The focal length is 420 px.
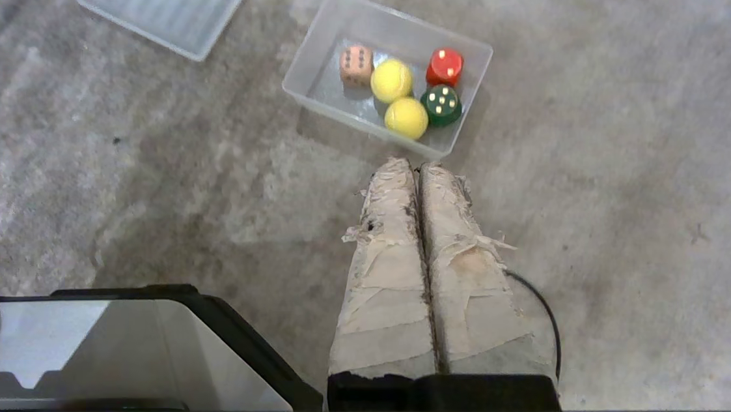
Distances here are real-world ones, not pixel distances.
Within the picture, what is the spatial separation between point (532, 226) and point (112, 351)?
54.3 cm

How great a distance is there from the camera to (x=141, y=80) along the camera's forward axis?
2.331ft

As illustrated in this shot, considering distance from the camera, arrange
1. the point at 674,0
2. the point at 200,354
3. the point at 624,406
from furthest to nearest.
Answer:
the point at 674,0
the point at 624,406
the point at 200,354

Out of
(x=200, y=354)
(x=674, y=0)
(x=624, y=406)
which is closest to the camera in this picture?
(x=200, y=354)

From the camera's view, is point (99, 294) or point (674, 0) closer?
point (99, 294)

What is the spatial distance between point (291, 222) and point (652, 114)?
586 mm

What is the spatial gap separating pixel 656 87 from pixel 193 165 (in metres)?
0.747

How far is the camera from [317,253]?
0.638m

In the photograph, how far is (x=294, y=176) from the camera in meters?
0.660

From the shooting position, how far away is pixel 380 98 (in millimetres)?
628

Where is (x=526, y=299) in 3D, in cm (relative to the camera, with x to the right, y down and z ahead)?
(23.5, 13.7, 60.3)

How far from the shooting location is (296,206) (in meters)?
0.652

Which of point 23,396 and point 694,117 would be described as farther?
point 694,117

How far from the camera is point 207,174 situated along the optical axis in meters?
0.673

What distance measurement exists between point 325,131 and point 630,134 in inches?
18.71

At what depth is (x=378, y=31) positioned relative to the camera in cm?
64.6

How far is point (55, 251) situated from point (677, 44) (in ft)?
3.446

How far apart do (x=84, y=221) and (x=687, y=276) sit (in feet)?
3.063

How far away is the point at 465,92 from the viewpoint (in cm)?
62.1

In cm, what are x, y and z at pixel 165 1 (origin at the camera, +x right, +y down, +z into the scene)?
(-34.9, -35.7, 72.9)

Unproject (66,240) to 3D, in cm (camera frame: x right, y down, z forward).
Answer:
(-48.0, 5.6, 68.0)

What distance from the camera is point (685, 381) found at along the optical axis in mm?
572

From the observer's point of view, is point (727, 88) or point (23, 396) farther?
point (727, 88)
